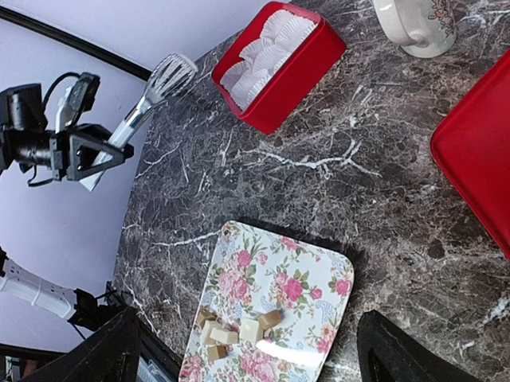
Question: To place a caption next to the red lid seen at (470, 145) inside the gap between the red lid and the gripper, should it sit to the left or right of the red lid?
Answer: left

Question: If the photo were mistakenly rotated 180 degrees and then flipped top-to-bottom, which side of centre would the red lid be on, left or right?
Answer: left

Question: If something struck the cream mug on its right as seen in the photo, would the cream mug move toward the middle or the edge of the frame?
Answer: the middle

